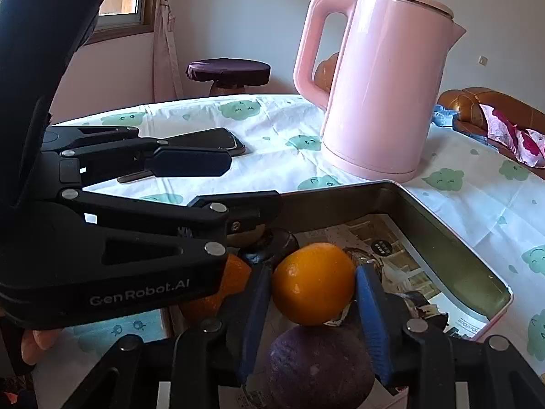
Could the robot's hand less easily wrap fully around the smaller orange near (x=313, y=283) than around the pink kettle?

No.

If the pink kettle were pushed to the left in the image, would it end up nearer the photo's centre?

Yes.

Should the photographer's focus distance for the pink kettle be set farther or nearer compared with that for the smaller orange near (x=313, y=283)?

Farther.

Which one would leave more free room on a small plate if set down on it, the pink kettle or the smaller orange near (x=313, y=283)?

The smaller orange.

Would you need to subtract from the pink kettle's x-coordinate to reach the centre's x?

Yes.

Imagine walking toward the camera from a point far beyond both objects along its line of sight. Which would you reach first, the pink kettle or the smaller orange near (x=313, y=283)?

The pink kettle.

